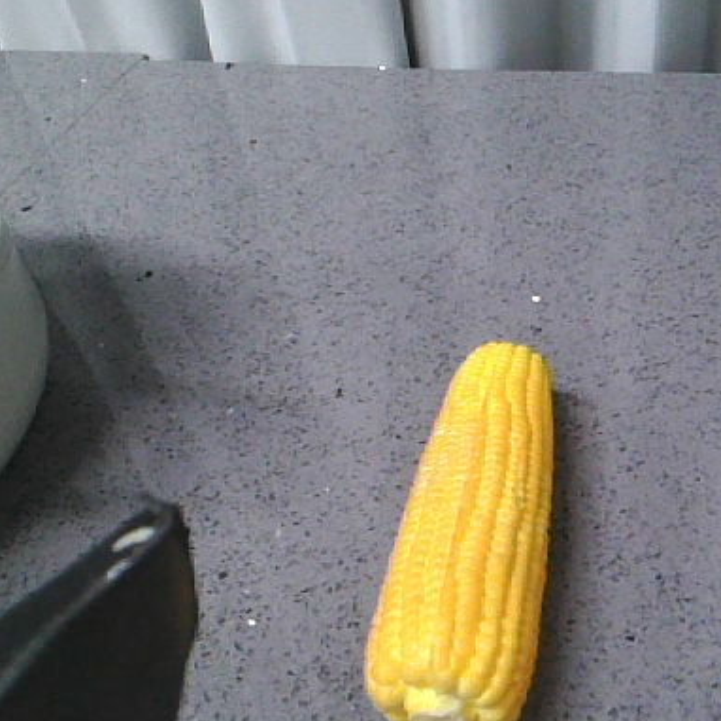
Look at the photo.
Measure how far the yellow corn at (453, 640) is from the gripper's fingertips. No need to be exact. Say it as you would aloud.
one hundred sixty-one millimetres
